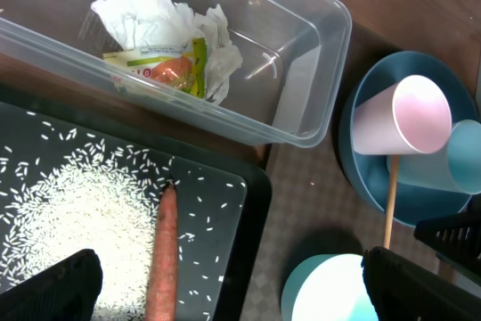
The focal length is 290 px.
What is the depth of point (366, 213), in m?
0.352
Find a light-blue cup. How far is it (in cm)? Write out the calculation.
Location: (468, 161)
Edges: (443, 189), (453, 126)
Size in pixels = √((453 - 443)² + (189 - 126)²) = 64 px
Actual size ≈ 6.6 cm
Depth = focal length × actual size / size in pixels = 290 × 6.6 / 64 = 29.9 cm
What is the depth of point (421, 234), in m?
0.225
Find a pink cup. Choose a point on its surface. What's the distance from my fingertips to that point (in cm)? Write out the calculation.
Where the fingertips would meet: at (227, 263), depth ≈ 9.5 cm
Pink cup: at (403, 119), depth ≈ 28.6 cm
Forward = object depth - fingertip depth = 28.6 - 9.5 = 19.1 cm
Right of the fingertips ≈ 17.3 cm
Down from the fingertips ≈ -7.5 cm
Total distance = √(forward² + right² + down²) = √(19.1² + 17.3² + (-7.5)²) = 26.8 cm
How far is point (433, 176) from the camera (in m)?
0.300
